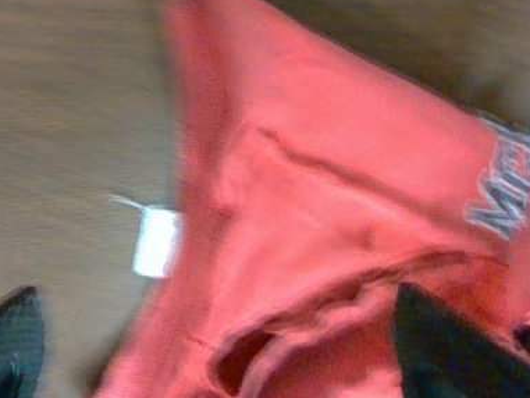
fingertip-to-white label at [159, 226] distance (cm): 10
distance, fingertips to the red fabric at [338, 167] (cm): 11
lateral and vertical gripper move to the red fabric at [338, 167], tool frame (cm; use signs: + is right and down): (5, 2)
